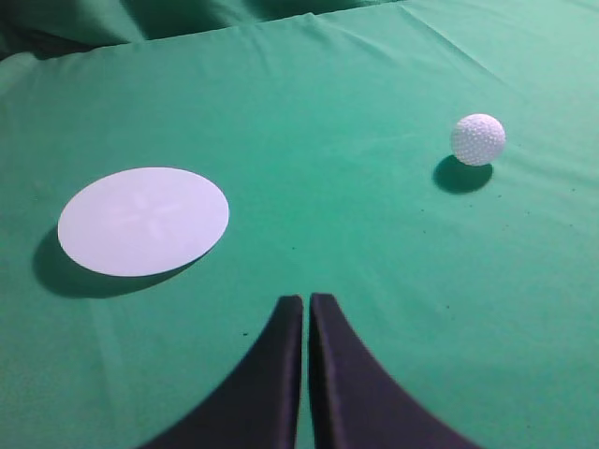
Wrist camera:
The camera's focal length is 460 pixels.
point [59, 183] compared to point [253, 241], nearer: point [253, 241]
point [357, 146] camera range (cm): 40.5
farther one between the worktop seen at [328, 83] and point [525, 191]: worktop seen at [328, 83]
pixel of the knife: not in the image
